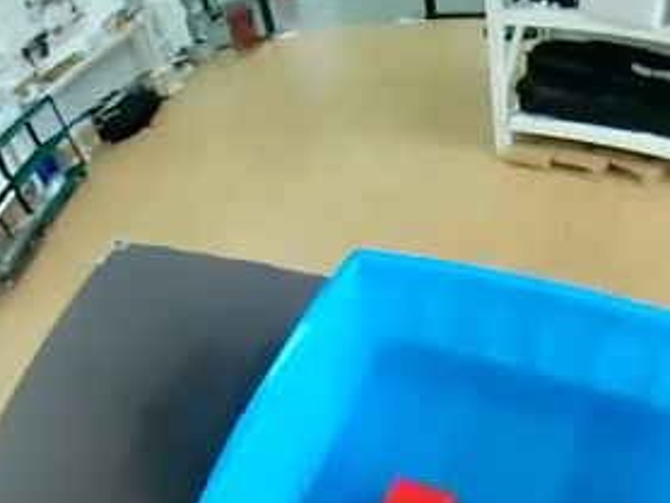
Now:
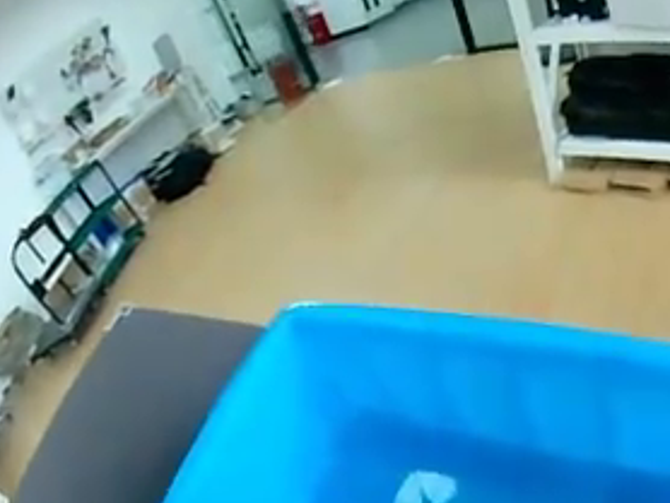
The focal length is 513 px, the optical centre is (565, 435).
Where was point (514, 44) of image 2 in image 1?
[477, 16]
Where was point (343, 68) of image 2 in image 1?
[300, 20]
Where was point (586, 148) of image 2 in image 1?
[535, 125]
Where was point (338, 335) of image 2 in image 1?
[397, 283]
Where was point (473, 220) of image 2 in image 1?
[419, 184]
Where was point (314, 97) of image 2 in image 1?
[269, 46]
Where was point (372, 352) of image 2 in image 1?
[422, 298]
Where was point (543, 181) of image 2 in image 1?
[490, 152]
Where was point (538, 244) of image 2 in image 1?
[480, 213]
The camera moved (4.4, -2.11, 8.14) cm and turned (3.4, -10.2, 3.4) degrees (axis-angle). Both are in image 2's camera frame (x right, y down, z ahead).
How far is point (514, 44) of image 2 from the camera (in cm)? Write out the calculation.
Match in image 1: (477, 16)
Lens distortion: too large to triangulate
Depth: about 245.3 cm
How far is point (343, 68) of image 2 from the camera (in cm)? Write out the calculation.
Match in image 1: (300, 20)
Lens distortion: too large to triangulate
Depth: about 281.3 cm
